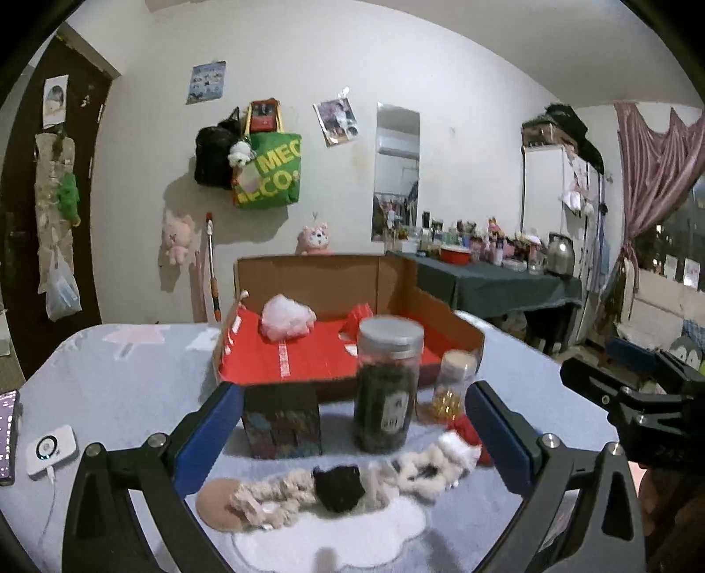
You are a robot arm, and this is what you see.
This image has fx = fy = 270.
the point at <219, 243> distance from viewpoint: 4.3 feet
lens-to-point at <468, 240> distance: 4.8 feet
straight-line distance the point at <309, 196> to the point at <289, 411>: 4.5 feet
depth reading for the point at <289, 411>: 0.7 feet
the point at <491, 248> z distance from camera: 4.8 feet
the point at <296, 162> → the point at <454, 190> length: 3.5 feet
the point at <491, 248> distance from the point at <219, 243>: 5.1 feet
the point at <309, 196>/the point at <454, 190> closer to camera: The point at <309, 196>
